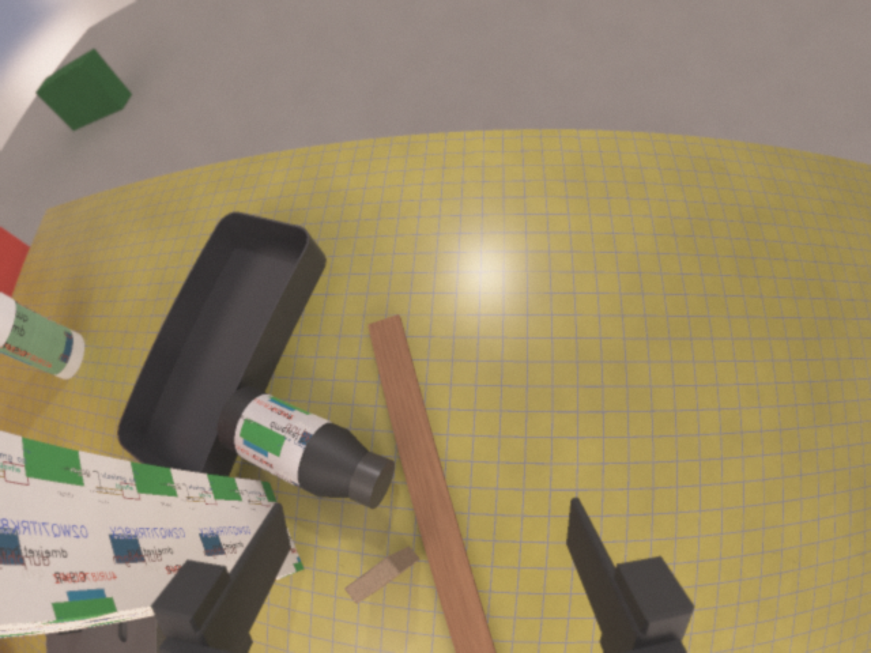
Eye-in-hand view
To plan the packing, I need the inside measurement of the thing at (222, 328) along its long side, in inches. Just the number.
7.7
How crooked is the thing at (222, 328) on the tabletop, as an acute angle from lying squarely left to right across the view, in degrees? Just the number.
68
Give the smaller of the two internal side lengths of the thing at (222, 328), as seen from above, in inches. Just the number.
3.5
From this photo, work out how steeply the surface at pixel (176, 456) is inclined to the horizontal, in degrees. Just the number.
0
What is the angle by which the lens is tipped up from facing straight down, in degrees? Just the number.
23
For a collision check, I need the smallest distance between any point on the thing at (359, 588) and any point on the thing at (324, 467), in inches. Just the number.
1.1
